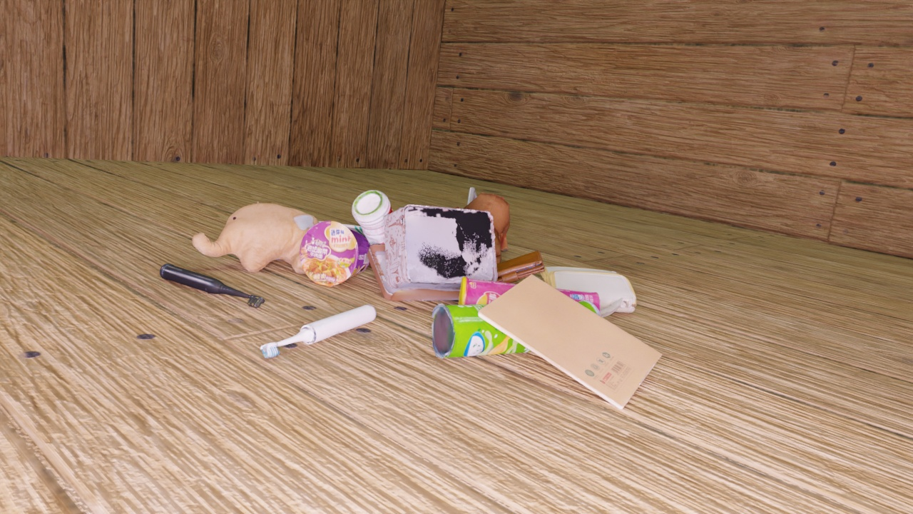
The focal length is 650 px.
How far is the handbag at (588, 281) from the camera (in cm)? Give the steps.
Edges: (556, 266), (631, 312)
Physical span ≈ 15.8 cm
Apparent span = sqrt((631 - 556)^2 + (312 - 266)^2) = 88 px
Depth = focal length * physical span / apparent span = 650 * 15.8 / 88 = 116.7 cm
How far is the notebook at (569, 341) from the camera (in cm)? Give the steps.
Edges: (504, 293), (641, 382)
Physical span ≈ 21.0 cm
Apparent span = sqrt((641 - 504)^2 + (382 - 293)^2) = 163 px
Depth = focal length * physical span / apparent span = 650 * 21.0 / 163 = 83.7 cm
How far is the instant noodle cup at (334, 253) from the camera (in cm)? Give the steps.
Edges: (299, 252), (368, 252)
Physical span ≈ 12.1 cm
Apparent span = 368 - 299 = 69 px
Depth = focal length * physical span / apparent span = 650 * 12.1 / 69 = 114.0 cm
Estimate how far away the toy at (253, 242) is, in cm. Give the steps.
Edges: (191, 238), (302, 268)
Physical span ≈ 20.8 cm
Apparent span = sqrt((302 - 191)^2 + (268 - 238)^2) = 115 px
Depth = focal length * physical span / apparent span = 650 * 20.8 / 115 = 117.6 cm
